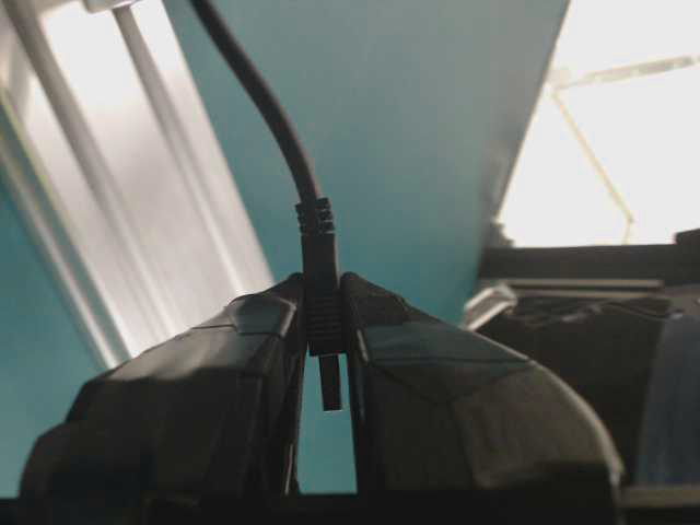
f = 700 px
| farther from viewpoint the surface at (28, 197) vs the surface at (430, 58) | the surface at (430, 58) |
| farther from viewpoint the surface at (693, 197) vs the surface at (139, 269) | the surface at (693, 197) |
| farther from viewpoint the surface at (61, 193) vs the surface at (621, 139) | the surface at (621, 139) |
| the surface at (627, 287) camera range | 33.7 centimetres |
